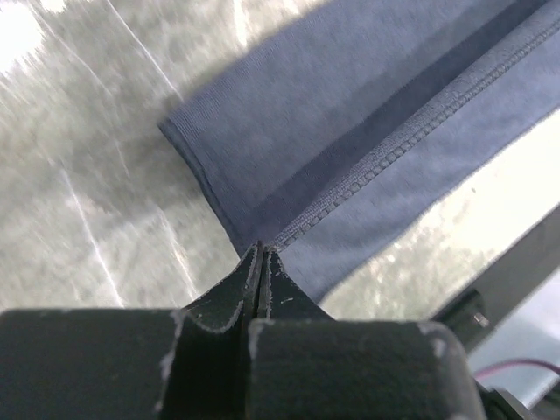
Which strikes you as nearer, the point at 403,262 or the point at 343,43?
the point at 343,43

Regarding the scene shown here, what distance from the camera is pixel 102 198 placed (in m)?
0.16

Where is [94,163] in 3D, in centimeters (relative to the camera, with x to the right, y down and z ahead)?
(-8.2, -2.2, 15.1)

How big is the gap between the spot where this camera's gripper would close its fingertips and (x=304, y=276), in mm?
96

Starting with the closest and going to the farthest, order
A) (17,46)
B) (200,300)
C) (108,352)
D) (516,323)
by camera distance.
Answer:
(108,352)
(200,300)
(17,46)
(516,323)

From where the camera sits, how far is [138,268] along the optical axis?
18.1 cm

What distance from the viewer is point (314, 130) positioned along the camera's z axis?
0.19 meters

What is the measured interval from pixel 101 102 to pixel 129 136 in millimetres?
17

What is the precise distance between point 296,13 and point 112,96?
93 mm

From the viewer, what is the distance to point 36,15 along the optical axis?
4.81 inches

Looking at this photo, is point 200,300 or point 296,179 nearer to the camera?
point 200,300

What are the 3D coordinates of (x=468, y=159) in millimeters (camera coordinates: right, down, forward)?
(149, -41, 267)

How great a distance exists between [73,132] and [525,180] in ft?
1.21

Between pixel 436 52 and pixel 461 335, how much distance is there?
0.30 metres

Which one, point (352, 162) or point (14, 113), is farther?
point (352, 162)

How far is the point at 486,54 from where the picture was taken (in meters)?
0.21

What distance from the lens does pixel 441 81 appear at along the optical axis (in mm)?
208

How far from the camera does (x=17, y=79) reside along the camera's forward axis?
0.417ft

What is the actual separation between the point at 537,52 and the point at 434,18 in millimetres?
115

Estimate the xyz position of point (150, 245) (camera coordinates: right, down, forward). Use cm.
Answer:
(-6.7, 1.7, 17.9)

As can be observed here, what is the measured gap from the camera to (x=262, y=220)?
0.19 metres

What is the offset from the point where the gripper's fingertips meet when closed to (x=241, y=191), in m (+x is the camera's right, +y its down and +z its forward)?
(-0.014, -0.029, 0.035)

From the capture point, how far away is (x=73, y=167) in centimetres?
14.7

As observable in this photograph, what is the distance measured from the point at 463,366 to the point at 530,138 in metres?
0.34

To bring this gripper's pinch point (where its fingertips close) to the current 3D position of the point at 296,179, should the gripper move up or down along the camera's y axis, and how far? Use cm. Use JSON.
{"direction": "up", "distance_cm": 3.6}

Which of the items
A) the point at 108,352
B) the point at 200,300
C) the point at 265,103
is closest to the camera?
the point at 108,352

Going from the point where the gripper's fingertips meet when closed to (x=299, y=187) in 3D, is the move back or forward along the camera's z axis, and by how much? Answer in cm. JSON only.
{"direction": "forward", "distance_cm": 4.4}
